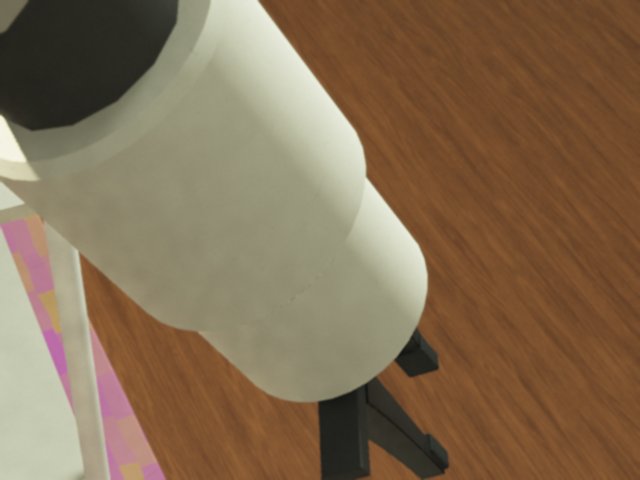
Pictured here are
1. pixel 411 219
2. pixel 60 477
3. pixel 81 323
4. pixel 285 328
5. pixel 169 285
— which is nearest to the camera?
pixel 169 285

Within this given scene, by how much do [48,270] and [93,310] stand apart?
1264mm

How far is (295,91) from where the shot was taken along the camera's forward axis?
340 mm

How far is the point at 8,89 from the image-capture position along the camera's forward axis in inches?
12.11

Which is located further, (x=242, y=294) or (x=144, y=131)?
(x=242, y=294)

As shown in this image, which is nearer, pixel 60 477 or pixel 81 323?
pixel 81 323

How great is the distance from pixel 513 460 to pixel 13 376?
1.257 m

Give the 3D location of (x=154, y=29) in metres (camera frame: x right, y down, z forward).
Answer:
(-0.036, -0.046, 0.312)

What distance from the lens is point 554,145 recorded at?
2.635m

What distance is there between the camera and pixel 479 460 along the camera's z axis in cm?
210.3

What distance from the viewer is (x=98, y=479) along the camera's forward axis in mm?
905

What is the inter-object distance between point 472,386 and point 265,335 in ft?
6.096

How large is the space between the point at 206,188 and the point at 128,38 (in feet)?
0.130

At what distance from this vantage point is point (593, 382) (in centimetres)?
221.6

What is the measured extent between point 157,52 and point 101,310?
2.030m

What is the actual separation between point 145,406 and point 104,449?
1288 millimetres

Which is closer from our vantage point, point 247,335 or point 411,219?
point 247,335

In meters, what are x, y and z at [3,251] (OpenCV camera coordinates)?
(-0.237, 0.009, 1.061)

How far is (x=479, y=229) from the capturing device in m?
2.466

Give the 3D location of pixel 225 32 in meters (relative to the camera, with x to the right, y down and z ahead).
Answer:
(-0.021, -0.046, 0.314)

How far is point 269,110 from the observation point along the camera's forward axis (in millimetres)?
330

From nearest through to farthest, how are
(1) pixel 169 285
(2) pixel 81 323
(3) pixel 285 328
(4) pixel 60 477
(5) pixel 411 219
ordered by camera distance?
(1) pixel 169 285 < (3) pixel 285 328 < (2) pixel 81 323 < (4) pixel 60 477 < (5) pixel 411 219

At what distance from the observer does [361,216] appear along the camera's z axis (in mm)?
377
